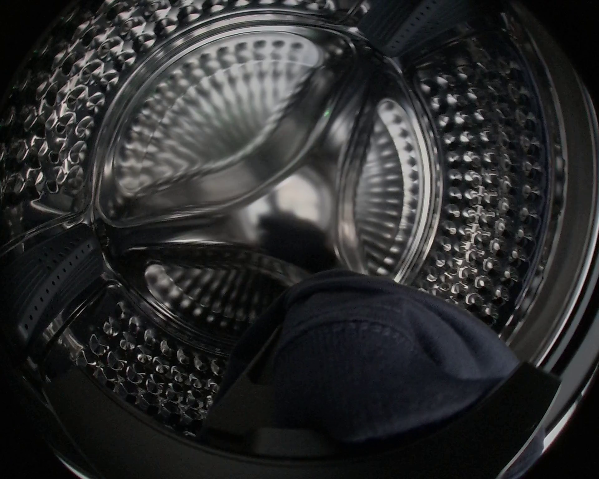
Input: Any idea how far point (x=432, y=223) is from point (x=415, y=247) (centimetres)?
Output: 5
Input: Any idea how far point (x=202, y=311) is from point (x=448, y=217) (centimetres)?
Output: 41
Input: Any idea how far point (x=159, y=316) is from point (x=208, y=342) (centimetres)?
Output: 8
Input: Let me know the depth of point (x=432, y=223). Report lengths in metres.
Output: 0.22
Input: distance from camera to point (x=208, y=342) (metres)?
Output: 0.21
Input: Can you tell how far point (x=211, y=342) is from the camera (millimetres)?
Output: 210
